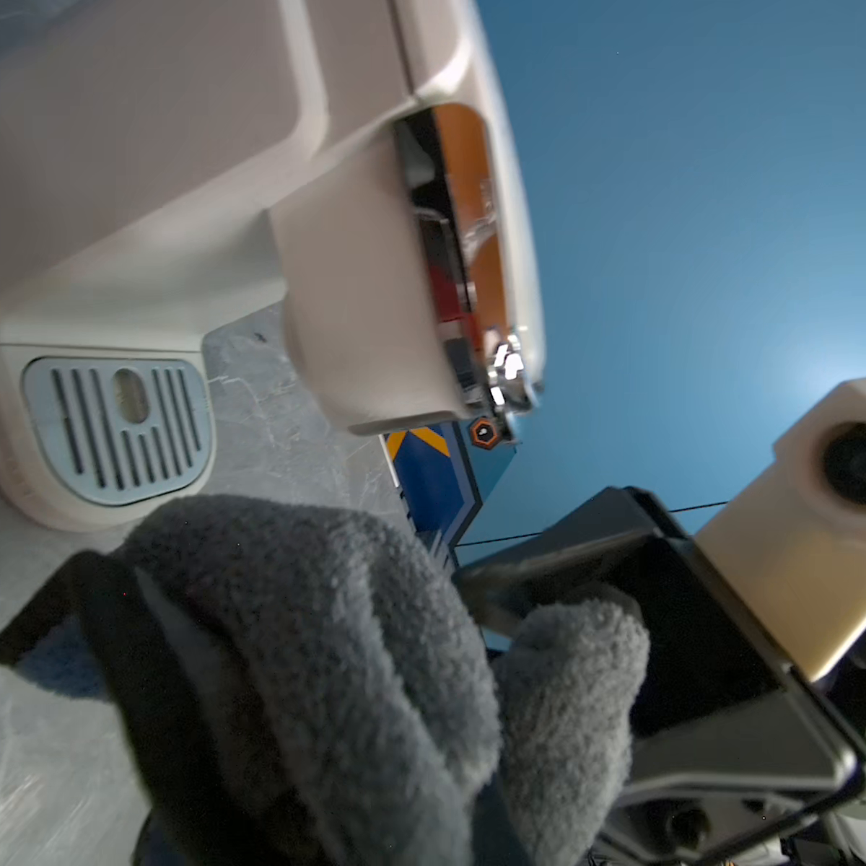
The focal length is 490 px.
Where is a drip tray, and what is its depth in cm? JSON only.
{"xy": [119, 413], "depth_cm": 24.9}
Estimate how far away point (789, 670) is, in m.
0.14
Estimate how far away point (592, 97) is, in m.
0.51
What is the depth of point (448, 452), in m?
0.65
